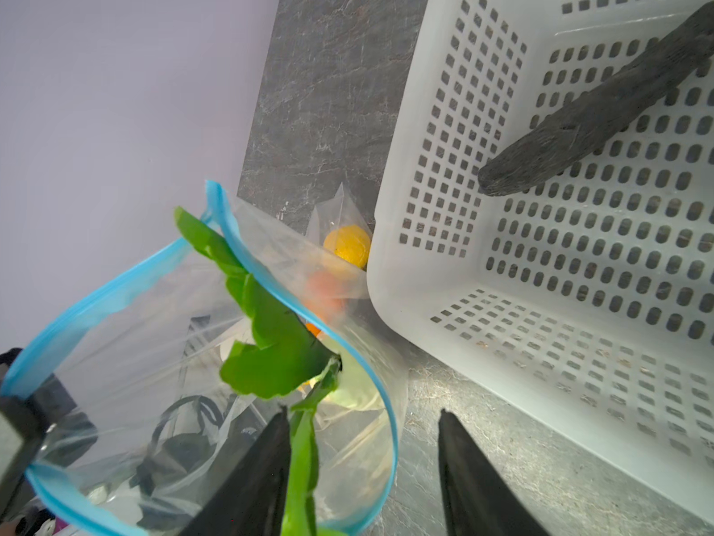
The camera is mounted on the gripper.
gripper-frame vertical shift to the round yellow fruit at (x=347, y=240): Down 6 cm
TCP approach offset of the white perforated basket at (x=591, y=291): 12 cm
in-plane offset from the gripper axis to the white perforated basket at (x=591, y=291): Right 17 cm, down 3 cm
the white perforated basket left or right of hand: Right
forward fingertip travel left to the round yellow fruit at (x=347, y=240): 26 cm
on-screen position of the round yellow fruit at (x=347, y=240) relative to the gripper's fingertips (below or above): Above
